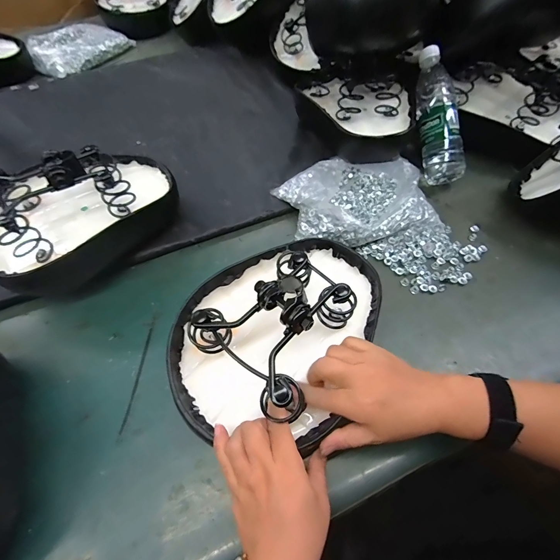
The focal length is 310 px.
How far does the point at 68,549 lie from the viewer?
1.037 feet

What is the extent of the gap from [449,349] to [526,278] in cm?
17.9

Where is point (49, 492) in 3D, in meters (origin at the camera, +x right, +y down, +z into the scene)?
(-0.258, 0.239, 0.350)

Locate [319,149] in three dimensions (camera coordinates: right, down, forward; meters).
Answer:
(0.079, -0.253, 0.616)

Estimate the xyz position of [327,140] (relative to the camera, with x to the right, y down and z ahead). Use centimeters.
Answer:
(9.4, -27.3, 62.0)

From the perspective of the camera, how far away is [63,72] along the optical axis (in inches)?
33.04

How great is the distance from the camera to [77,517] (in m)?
0.337

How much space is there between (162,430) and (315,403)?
0.208m

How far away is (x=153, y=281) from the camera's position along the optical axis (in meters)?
0.492

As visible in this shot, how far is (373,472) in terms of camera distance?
0.338m

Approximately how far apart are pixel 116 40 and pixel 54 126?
1.289 ft

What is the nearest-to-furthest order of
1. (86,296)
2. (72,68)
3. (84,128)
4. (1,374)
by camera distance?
(1,374) → (86,296) → (84,128) → (72,68)

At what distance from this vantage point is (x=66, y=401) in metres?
0.405

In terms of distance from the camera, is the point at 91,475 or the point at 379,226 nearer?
the point at 91,475

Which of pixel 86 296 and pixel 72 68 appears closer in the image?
pixel 86 296

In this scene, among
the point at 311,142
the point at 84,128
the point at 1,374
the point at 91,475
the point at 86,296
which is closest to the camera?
the point at 91,475

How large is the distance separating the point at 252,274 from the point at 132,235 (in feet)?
0.690

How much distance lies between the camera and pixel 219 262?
506 mm

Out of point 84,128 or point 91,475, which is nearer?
point 91,475

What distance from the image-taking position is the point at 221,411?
1.103 feet

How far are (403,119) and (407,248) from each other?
234 mm

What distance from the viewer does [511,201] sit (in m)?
0.501

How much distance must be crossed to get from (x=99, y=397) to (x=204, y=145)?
499mm
